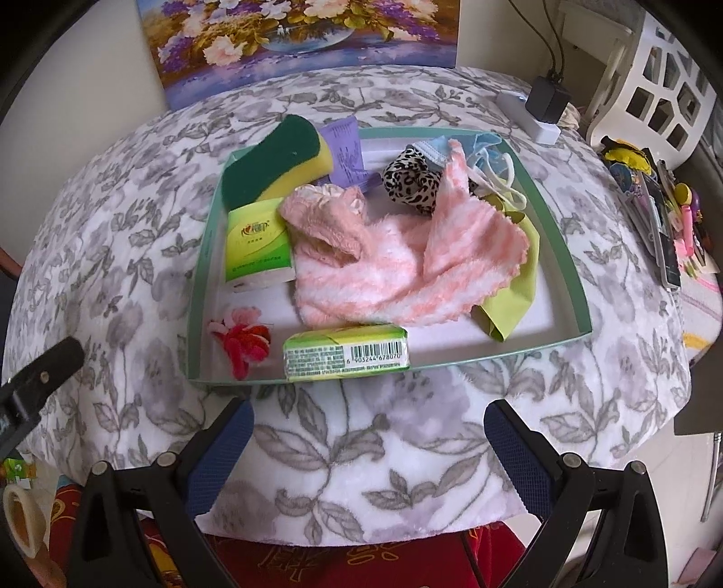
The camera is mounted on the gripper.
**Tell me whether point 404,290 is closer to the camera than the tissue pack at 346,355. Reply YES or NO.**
NO

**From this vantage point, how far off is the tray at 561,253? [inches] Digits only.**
7.4

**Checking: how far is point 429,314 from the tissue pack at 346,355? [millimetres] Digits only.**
61

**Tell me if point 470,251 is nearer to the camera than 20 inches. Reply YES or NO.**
YES

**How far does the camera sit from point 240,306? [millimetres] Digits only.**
200

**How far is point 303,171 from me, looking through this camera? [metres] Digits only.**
0.192

